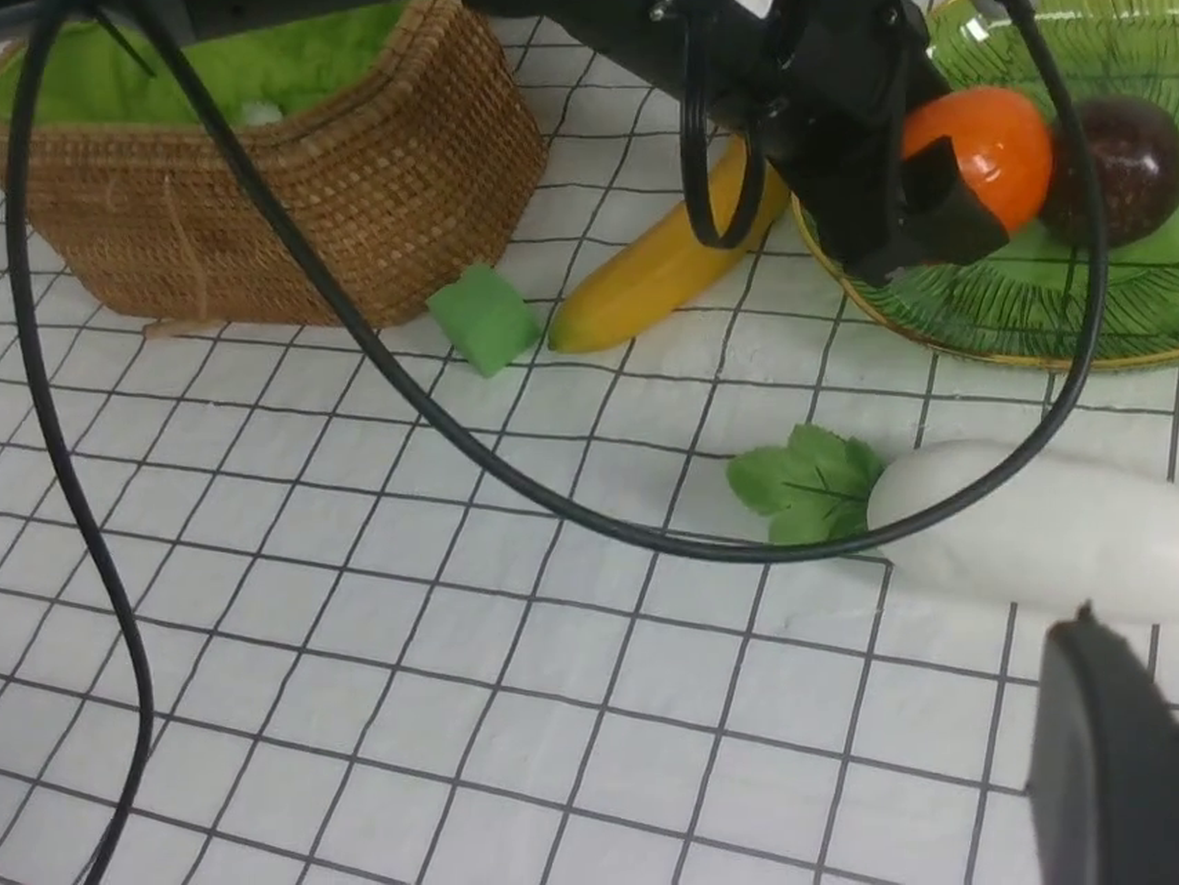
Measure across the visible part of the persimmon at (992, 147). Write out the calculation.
Actual size ≈ 5.5 cm
Opposite edges: (930, 103), (1047, 187)
Apparent size = sqrt((1047 - 930)^2 + (187 - 103)^2) = 144 px
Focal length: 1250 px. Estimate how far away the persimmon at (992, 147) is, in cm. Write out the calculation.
Distance from the camera = focal length * actual size / apparent size = 1250 * 5.5 / 144 = 47.7 cm
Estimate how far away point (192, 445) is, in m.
0.64
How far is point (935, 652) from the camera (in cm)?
45.7
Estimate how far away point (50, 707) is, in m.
0.56
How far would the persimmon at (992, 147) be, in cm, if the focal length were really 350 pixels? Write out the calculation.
Distance from the camera = focal length * actual size / apparent size = 350 * 5.5 / 144 = 13.4 cm
